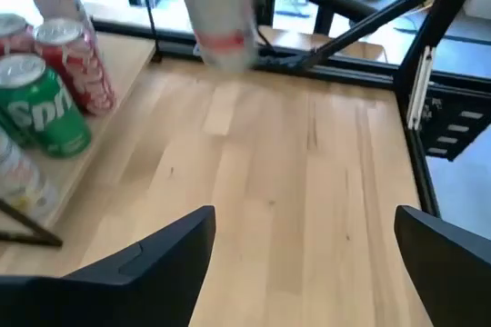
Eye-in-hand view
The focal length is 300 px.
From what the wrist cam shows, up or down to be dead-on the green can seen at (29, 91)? up
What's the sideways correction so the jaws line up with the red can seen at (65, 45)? left 268 mm
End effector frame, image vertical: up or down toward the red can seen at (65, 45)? up
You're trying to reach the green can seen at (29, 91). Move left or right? left
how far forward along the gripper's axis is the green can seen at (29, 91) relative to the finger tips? about 222 mm
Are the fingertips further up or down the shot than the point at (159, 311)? up
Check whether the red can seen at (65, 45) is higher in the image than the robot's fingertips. yes
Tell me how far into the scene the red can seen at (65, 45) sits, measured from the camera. about 357 mm
